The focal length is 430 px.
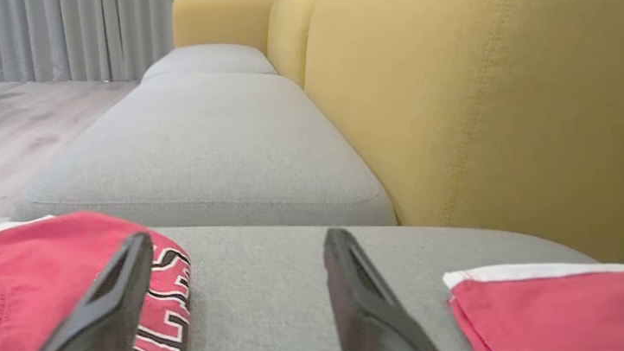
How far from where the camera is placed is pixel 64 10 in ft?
10.37

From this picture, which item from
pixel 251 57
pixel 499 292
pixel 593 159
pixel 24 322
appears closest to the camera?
pixel 24 322

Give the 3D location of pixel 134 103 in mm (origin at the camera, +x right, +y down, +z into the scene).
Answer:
(-418, -174, 968)

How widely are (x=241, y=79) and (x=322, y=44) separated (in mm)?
258

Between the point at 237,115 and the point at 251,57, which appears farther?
the point at 251,57

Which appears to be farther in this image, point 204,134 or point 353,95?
point 353,95

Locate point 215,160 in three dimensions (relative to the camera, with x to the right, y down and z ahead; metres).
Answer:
(-0.145, -0.024, 0.634)

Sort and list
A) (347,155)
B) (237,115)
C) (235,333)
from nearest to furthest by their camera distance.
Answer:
(235,333) → (347,155) → (237,115)

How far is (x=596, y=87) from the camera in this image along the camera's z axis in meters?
0.54

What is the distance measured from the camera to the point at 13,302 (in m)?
0.19

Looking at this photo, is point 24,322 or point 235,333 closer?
point 24,322

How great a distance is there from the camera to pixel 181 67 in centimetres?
170.1

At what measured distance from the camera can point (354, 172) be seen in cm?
67.2

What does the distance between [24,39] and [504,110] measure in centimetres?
378.5

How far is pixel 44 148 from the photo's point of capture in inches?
68.03

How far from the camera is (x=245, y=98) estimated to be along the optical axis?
1.04m

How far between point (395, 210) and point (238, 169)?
247 millimetres

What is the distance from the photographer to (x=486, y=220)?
58.6cm

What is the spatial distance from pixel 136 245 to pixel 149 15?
3688 millimetres

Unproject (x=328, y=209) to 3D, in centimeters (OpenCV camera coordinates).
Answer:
(2.1, 4.6, 58.8)

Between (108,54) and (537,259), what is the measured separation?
361.5 centimetres

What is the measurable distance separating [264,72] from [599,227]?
1.32 metres

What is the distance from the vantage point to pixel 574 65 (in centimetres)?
52.8
